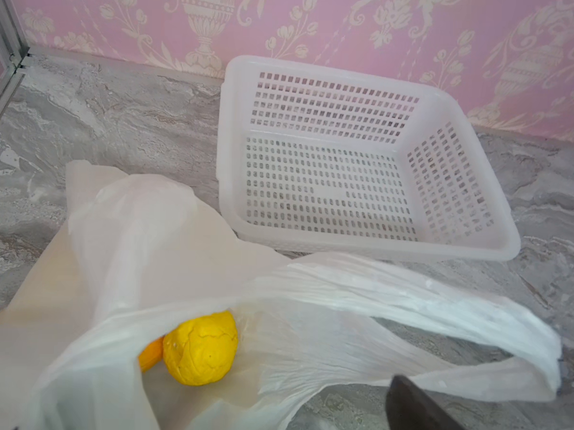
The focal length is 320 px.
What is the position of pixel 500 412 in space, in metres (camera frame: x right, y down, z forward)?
(0.243, 0.215, 0.423)

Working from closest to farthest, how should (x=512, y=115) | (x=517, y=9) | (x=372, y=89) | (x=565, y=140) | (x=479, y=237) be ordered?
1. (x=479, y=237)
2. (x=372, y=89)
3. (x=517, y=9)
4. (x=512, y=115)
5. (x=565, y=140)

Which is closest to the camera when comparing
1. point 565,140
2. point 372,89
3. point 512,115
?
point 372,89

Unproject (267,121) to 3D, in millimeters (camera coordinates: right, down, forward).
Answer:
(-34, -136, 501)

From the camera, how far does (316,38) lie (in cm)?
54.4

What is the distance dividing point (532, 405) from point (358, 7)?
21.42 inches

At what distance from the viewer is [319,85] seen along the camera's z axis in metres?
0.475

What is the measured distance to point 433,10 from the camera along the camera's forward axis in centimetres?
52.4

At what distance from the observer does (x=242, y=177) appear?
1.547 ft

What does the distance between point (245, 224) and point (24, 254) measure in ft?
0.855

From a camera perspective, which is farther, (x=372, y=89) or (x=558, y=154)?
(x=558, y=154)

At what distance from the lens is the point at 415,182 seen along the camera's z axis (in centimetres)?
54.5

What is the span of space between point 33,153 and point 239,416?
1.314 ft

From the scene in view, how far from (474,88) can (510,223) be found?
1.091 ft

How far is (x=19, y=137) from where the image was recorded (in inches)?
15.47

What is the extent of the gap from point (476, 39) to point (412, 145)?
189 millimetres

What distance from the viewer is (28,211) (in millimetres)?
352

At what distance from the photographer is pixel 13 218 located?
34.3 centimetres

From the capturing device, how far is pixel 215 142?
494mm

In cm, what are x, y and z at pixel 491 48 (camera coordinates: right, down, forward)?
(32.9, -25.6, 58.6)

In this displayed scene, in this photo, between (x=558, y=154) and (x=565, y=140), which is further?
(x=565, y=140)

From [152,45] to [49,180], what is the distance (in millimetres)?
283

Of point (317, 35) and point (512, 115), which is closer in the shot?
point (317, 35)
